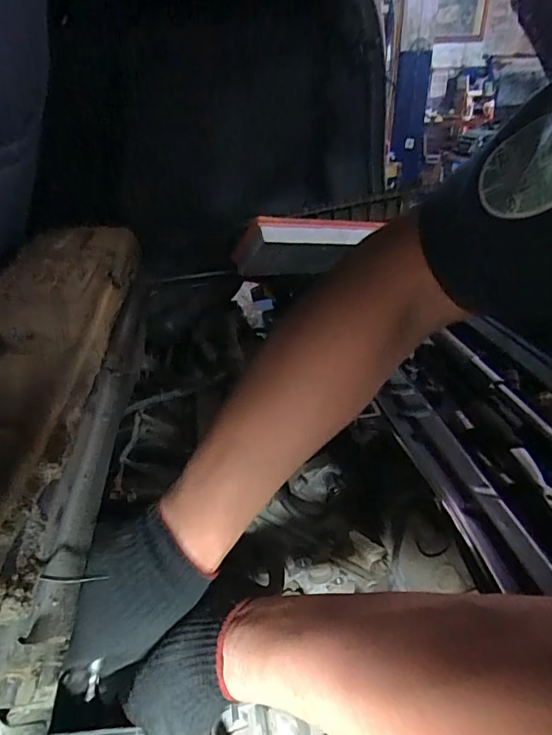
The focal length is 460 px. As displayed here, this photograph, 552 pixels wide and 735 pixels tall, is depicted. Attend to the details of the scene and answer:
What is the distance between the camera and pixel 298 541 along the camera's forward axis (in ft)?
1.485

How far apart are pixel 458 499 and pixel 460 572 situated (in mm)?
191

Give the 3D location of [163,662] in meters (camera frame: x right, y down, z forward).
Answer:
(-0.075, 0.195, 0.287)

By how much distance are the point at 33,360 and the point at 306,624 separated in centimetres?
26.0

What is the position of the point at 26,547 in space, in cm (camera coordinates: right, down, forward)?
(-14.1, 10.2, 24.7)

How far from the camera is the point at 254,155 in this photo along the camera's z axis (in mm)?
848

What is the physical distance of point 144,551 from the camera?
0.312m

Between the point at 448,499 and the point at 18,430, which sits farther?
the point at 448,499

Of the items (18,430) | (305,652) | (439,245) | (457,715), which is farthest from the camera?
(439,245)

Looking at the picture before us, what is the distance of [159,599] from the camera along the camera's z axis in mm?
304

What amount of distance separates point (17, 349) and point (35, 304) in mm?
100

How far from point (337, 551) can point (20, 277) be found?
0.430 metres

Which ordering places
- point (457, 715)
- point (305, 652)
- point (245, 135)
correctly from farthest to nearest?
point (245, 135), point (305, 652), point (457, 715)

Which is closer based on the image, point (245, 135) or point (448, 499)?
point (448, 499)

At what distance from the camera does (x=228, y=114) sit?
674mm

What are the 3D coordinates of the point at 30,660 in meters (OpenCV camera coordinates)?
(-0.132, 0.158, 0.231)

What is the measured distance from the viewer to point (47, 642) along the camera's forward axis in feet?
0.809

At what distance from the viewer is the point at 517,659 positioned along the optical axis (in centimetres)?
17.2

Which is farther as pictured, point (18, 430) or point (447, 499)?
point (447, 499)

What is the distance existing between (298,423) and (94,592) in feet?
0.580

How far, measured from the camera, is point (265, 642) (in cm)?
26.0

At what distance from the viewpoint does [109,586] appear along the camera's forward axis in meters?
0.294

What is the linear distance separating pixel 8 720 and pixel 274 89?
2.549 ft
